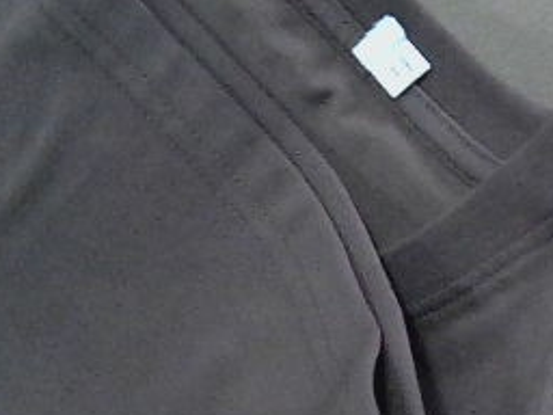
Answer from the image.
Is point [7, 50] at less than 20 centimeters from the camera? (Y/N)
N.
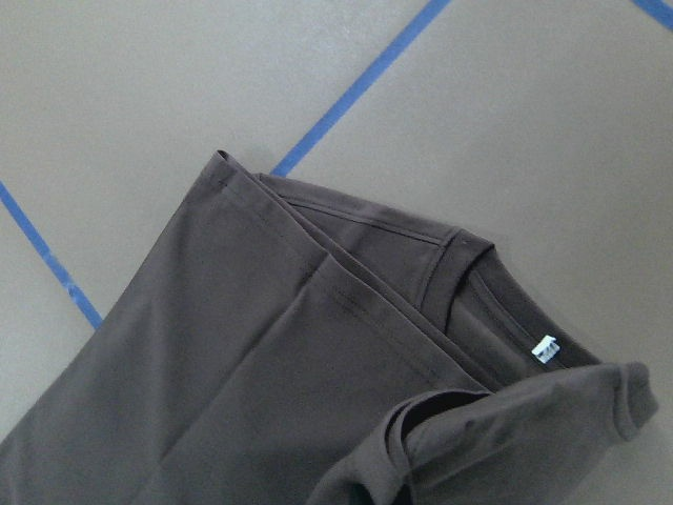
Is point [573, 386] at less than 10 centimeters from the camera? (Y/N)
N.
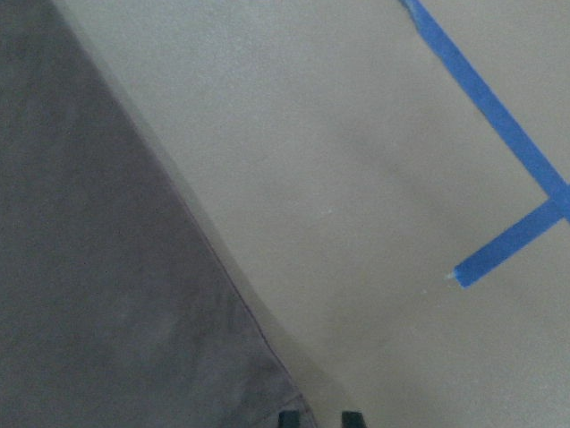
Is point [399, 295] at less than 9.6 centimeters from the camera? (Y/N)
N.
